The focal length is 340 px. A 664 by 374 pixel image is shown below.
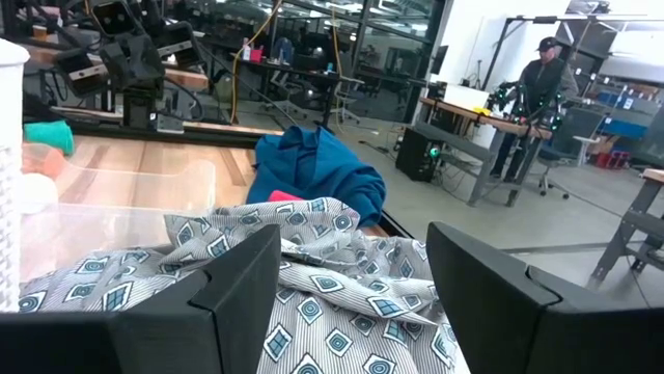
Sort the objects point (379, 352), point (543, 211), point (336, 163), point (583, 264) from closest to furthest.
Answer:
point (379, 352) → point (336, 163) → point (583, 264) → point (543, 211)

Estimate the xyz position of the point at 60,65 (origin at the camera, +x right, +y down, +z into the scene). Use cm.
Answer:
(-37.1, -16.8, 45.9)

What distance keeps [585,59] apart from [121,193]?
5.127 meters

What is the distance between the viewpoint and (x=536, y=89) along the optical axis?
113.63 inches

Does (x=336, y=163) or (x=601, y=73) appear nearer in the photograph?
(x=336, y=163)

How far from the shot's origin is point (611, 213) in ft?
11.582

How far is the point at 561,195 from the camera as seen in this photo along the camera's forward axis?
12.586ft

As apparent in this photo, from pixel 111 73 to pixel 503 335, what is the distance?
0.572 meters

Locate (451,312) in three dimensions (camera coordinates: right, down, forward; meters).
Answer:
(0.031, 0.032, 0.085)

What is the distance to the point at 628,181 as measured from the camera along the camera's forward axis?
4.232 metres

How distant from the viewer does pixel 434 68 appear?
403.0 cm

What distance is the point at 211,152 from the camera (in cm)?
68.6

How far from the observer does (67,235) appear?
28.5cm

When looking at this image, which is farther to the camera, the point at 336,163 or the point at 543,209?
the point at 543,209

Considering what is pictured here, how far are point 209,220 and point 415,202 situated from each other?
8.706ft

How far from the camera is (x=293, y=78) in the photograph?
3.622 meters

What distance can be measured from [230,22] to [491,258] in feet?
12.109

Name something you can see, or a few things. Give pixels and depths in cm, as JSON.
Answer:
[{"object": "blue cloth", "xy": [315, 170], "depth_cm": 51.6}, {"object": "grey cloth", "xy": [323, 291], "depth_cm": 27.4}, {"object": "person", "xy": [540, 77], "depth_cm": 287.3}]
